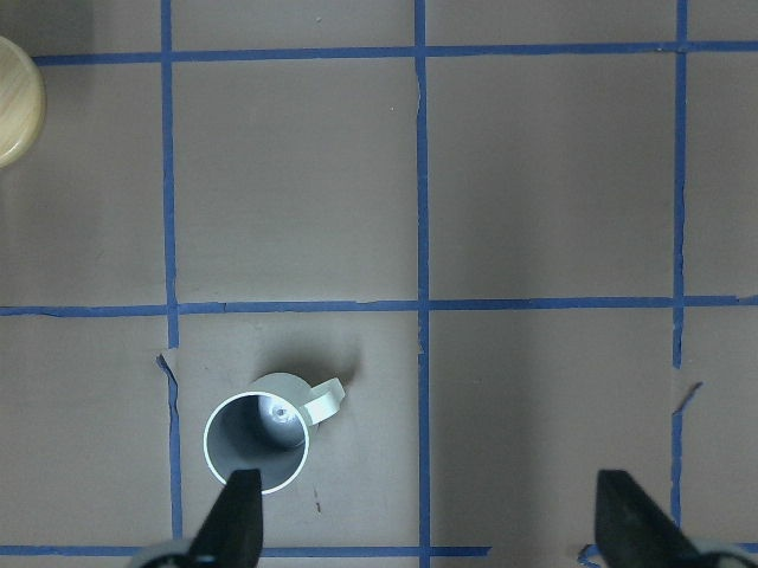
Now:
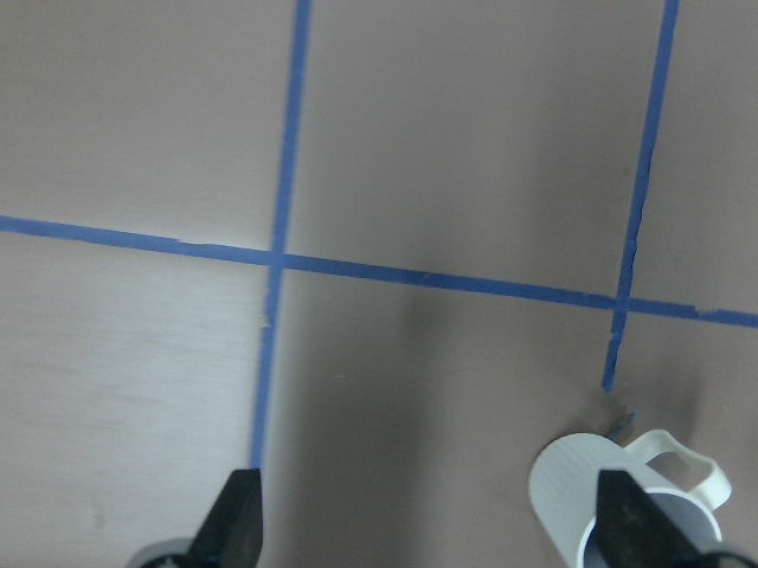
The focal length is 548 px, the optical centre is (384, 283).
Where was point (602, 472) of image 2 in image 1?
on the gripper
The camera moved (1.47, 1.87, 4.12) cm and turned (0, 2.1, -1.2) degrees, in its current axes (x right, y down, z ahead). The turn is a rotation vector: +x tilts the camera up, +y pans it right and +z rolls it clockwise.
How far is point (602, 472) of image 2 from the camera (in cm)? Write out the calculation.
Match in image 1: it moves with the camera, so can't triangulate
Depth by eye ≈ 14.5 cm
